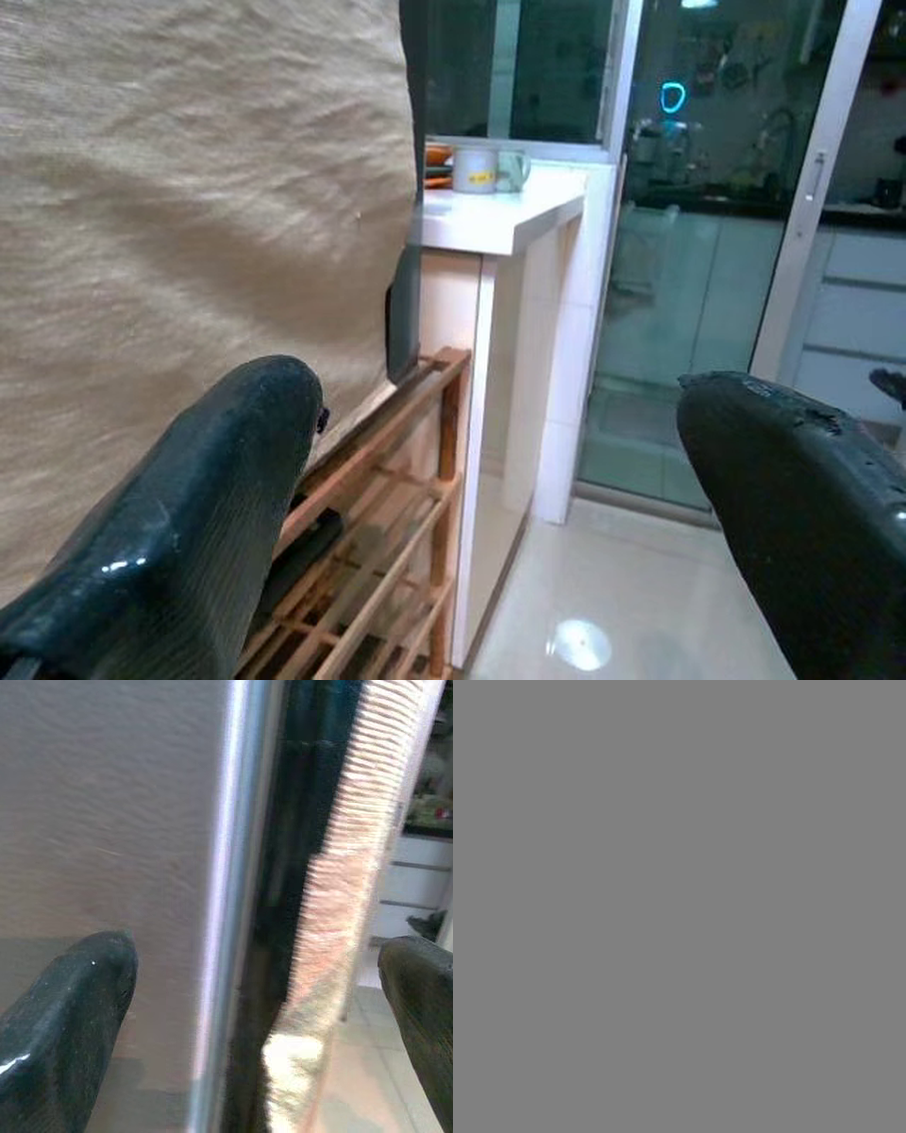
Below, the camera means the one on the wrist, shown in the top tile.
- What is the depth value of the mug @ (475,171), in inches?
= 39.4
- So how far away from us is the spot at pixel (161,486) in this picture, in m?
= 0.061
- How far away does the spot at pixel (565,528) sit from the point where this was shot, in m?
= 1.300
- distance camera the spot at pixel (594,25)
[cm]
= 111.4
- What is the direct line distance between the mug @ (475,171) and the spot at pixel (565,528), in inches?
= 32.1
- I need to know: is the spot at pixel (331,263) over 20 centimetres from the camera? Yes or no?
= yes
